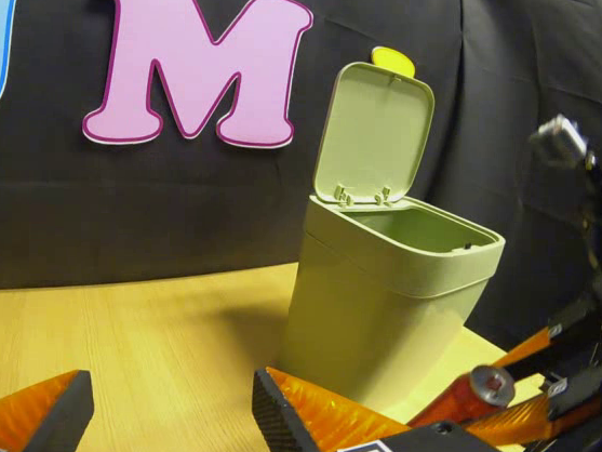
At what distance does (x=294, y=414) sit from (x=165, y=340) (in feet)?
1.379

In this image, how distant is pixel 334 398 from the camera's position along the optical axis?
12.1cm

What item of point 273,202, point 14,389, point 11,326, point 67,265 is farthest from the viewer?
point 273,202

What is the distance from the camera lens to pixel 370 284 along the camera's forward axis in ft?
1.041

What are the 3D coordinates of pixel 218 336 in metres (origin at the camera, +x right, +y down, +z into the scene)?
(-0.118, 0.196, 0.503)

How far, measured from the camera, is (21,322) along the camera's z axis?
377mm

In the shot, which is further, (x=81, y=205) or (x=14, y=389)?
(x=81, y=205)

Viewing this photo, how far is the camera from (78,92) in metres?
0.341

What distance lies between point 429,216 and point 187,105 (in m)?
0.389

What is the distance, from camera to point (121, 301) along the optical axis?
514 millimetres

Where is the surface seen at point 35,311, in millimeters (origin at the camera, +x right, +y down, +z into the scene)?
(-404, 164, 410)

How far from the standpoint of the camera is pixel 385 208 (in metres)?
0.484

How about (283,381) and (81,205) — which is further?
(81,205)

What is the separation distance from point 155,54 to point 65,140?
0.182 metres

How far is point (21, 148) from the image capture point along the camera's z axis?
323 millimetres

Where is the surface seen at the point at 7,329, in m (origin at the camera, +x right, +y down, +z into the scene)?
(-0.413, 0.185, 0.351)

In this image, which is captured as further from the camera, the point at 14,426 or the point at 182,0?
the point at 182,0

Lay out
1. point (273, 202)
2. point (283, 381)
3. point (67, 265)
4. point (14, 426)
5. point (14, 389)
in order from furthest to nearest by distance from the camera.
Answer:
1. point (273, 202)
2. point (67, 265)
3. point (14, 389)
4. point (283, 381)
5. point (14, 426)

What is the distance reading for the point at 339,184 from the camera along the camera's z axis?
0.441 meters

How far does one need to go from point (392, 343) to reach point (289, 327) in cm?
18.1

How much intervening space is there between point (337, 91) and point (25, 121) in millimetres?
389

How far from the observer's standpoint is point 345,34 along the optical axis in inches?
23.43

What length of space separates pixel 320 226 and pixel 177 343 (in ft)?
0.943
